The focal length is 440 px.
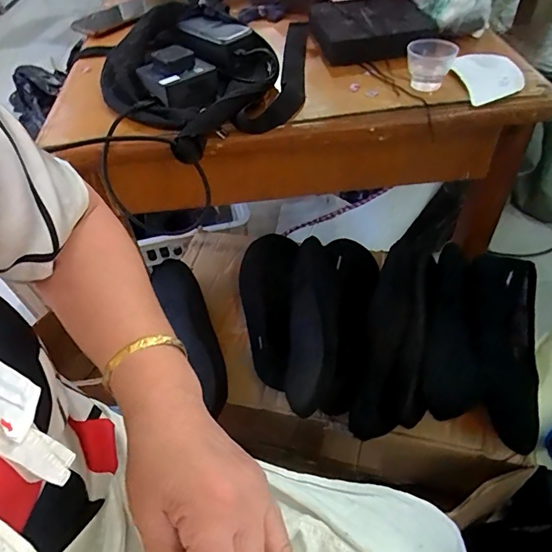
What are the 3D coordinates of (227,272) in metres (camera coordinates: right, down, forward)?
(-0.081, -0.005, 0.735)

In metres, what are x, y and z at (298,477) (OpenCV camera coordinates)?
(0.021, 0.185, 0.408)

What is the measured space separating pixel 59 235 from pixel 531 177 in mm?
1169

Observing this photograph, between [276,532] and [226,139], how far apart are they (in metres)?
0.400

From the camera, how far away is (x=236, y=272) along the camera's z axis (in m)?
0.723

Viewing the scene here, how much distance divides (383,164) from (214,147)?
20.6 cm

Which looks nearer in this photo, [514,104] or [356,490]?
[356,490]

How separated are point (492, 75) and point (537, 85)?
0.055 m

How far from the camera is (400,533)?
0.357 meters

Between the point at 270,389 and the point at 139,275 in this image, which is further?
the point at 270,389

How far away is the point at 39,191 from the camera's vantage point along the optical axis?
291mm

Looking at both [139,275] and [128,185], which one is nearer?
[139,275]

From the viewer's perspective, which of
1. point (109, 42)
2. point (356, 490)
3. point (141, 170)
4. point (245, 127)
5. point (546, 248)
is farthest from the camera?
point (546, 248)

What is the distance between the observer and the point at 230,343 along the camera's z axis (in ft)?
2.121

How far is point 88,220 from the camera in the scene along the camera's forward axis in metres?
0.348

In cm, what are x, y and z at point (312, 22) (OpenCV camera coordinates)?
(5.3, -36.9, 64.6)

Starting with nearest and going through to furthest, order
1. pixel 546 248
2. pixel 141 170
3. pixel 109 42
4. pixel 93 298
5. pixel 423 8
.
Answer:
pixel 93 298 < pixel 141 170 < pixel 423 8 < pixel 109 42 < pixel 546 248

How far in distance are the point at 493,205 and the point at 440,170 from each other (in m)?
0.134

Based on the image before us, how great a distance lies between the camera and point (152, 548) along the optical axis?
240 millimetres

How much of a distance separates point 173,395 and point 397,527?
8.85 inches

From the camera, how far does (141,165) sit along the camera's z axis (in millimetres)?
549

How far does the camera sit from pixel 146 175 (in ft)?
1.838

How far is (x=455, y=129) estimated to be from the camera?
1.730 feet
